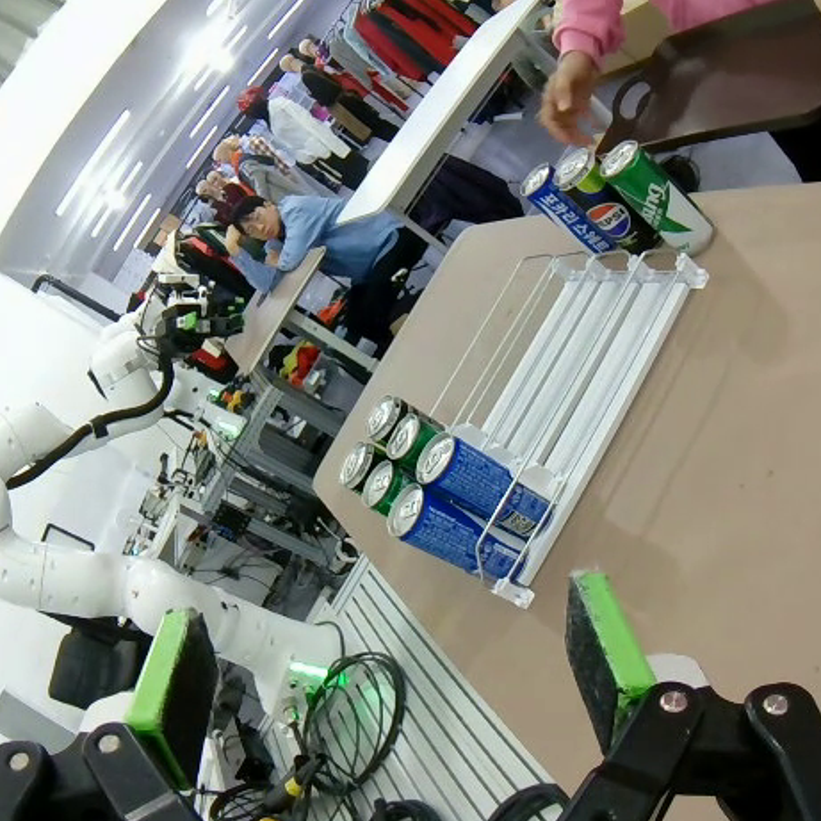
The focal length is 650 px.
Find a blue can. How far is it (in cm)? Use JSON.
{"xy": [453, 467], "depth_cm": 55.9}
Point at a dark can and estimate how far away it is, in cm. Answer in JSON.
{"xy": [579, 180], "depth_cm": 64.8}
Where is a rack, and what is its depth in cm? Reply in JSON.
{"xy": [547, 405], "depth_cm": 71.8}
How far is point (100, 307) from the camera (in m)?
4.220
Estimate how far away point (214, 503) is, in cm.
268.4
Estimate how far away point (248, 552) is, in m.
3.455
